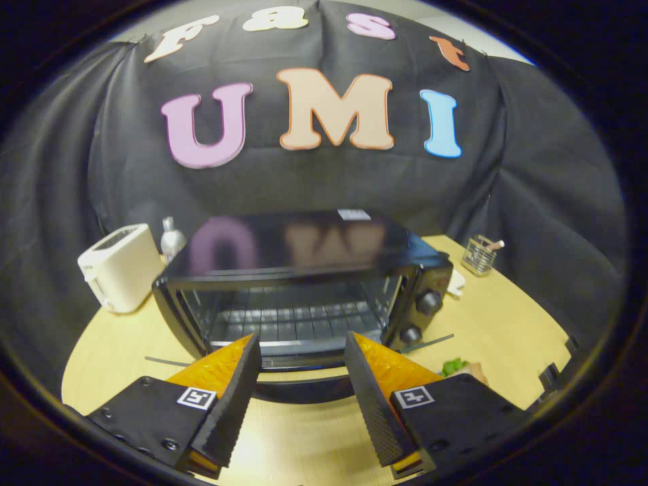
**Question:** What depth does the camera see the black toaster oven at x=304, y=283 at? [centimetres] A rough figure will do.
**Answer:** about 20 centimetres

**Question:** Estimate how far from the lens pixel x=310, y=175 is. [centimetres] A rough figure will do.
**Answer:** about 62 centimetres

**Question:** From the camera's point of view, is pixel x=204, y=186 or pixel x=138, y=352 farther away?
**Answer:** pixel x=204, y=186

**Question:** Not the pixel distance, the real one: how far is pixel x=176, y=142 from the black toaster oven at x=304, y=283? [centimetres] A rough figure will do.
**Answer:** about 64 centimetres

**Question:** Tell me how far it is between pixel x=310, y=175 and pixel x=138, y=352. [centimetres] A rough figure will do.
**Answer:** about 66 centimetres

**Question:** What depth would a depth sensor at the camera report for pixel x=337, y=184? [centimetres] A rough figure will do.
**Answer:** about 64 centimetres

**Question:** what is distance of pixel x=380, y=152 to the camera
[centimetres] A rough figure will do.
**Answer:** about 61 centimetres

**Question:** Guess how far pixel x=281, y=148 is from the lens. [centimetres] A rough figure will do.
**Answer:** about 57 centimetres

